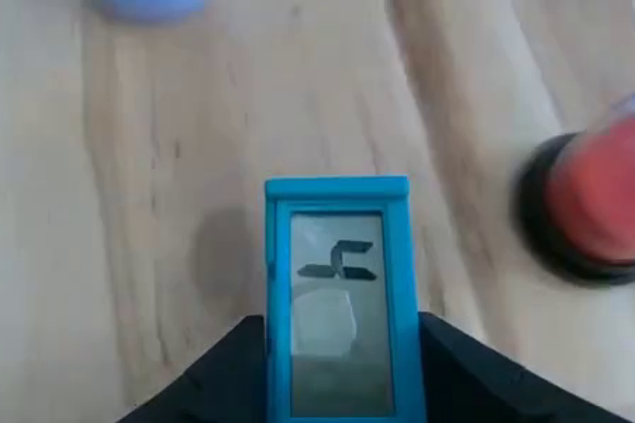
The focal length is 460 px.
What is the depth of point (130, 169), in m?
0.133
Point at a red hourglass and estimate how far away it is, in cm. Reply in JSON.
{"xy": [625, 198], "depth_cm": 10.4}
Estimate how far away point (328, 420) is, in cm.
9.3
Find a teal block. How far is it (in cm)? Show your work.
Pixel: (340, 313)
Edges: (268, 317), (417, 317)
Span in pixels = 417 - 268 = 149 px
Physical span ≈ 3.2 cm
Distance from the camera = focal length · physical span / span in pixels = 460 · 3.2 / 149 = 9.9 cm
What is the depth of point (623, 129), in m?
0.106
